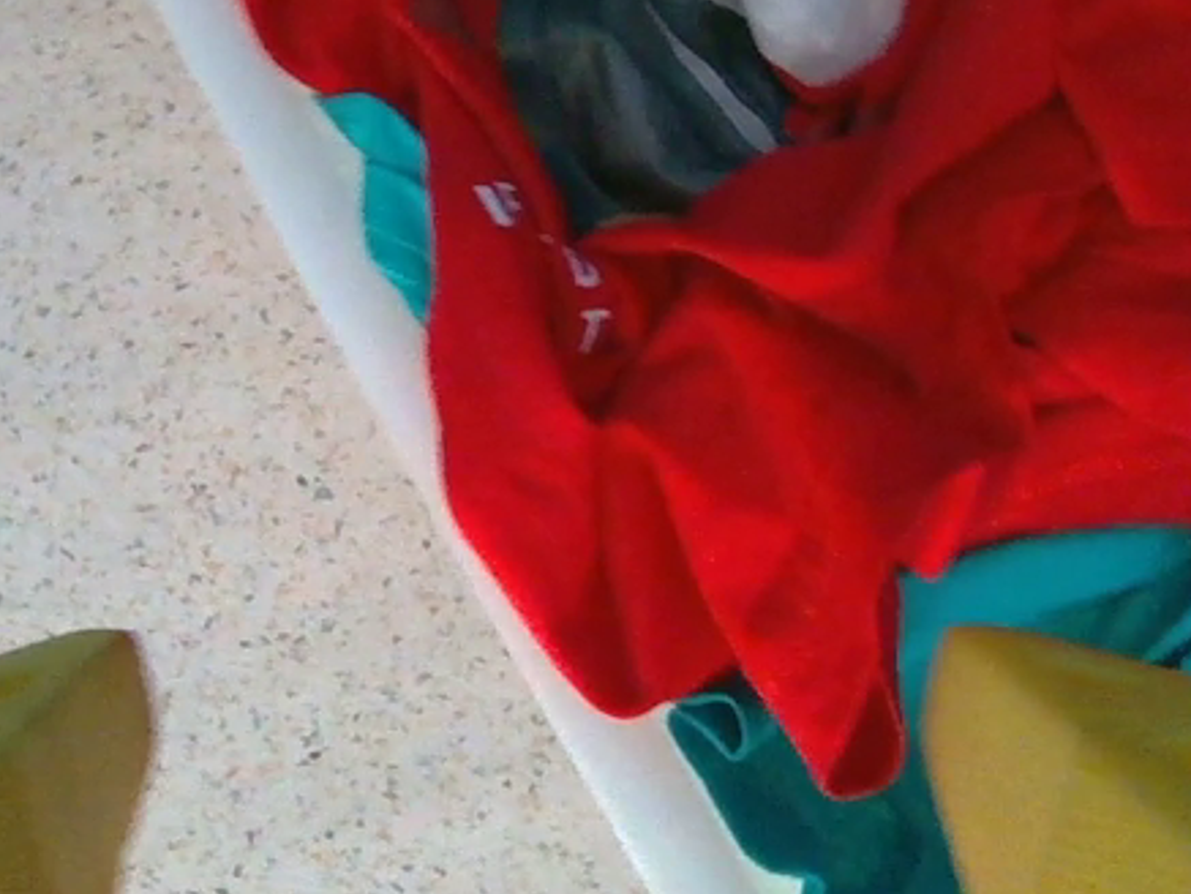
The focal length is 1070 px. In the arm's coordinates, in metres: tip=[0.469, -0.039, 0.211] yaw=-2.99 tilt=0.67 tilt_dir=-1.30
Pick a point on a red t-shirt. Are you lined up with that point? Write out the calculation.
Red t-shirt: at (1064, 170)
Where the gripper would land if lowered straight down: (583, 605)
Error right in the picture ~ 0.084 m
Error up in the picture ~ 0.070 m
Picture right, in the arm's axes = (cos(yaw), sin(yaw)) = (cos(-2.99), sin(-2.99)) = (-0.989, -0.151)
Picture up, in the arm's axes = (-sin(yaw), cos(yaw)) = (0.151, -0.989)
Move = error right * picture right + error up * picture up = 0.084 * (-0.989, -0.151) + 0.070 * (0.151, -0.989) = (-0.073, -0.082) m
Goal = tip + move = (0.469, -0.039) + (-0.073, -0.082) = (0.396, -0.121) m
Distance to move = sqrt((-0.073)**2 + (-0.082)**2) = 0.110 m
Lined up (within 0.02 m)? 0.110 >= 0.02, so no
